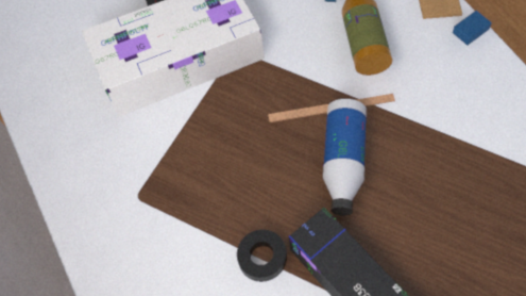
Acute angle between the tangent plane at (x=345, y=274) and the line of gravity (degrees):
90°
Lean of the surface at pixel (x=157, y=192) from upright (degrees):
90°
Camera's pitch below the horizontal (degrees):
62°
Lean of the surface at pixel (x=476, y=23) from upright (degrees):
89°
